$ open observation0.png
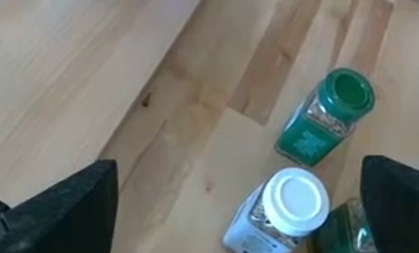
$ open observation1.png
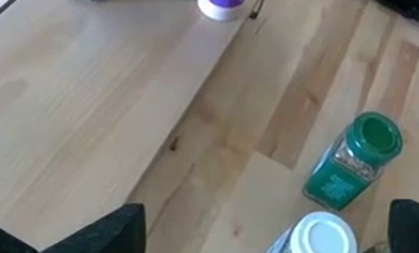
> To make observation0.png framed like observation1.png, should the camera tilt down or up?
Up
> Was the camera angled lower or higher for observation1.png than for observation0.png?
Higher
